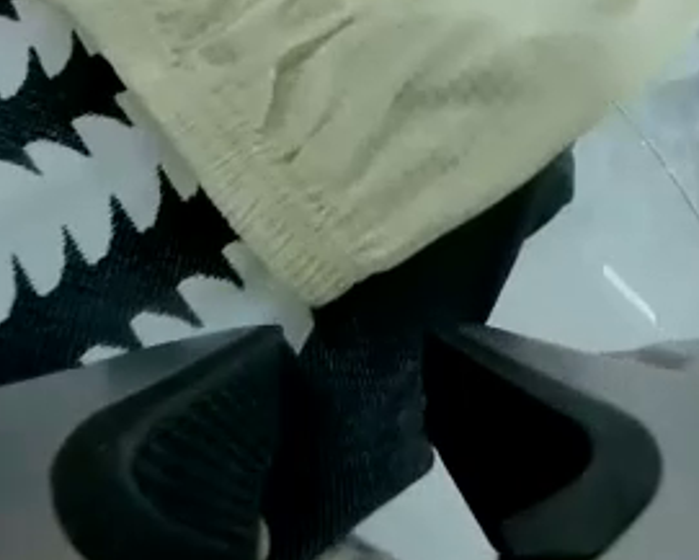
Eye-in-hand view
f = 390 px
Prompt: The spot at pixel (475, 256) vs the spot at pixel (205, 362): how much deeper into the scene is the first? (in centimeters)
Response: Around 8.5 centimeters.

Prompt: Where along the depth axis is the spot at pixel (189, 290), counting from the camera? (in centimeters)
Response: Around 11.9 centimeters.

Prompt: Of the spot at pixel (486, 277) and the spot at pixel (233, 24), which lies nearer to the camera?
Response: The spot at pixel (233, 24).

